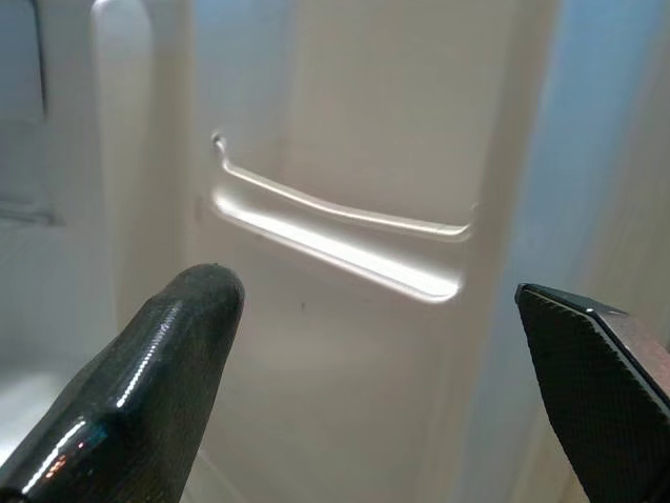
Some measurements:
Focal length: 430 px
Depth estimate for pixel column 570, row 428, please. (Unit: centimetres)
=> roughly 7.9 centimetres
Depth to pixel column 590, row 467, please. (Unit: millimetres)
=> roughly 74 millimetres
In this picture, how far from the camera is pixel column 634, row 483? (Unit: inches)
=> roughly 2.5 inches
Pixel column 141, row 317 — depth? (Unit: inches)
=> roughly 2.9 inches
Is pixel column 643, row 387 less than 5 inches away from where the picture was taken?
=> yes
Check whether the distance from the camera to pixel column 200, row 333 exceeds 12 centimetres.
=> no
